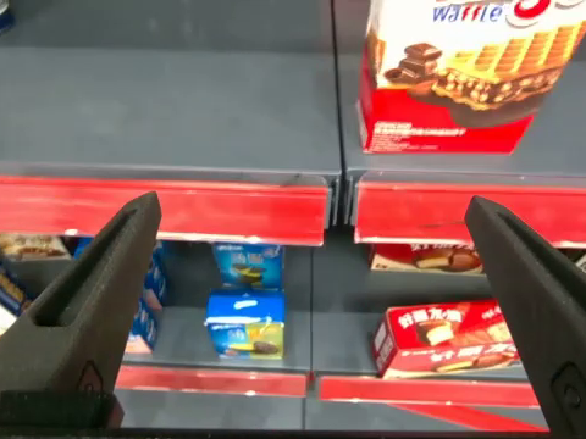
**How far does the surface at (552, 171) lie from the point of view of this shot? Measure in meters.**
0.239 m

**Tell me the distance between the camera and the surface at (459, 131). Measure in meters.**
0.235 m

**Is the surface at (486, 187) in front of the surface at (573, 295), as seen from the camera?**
nope

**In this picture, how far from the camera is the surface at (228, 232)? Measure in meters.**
0.254 m

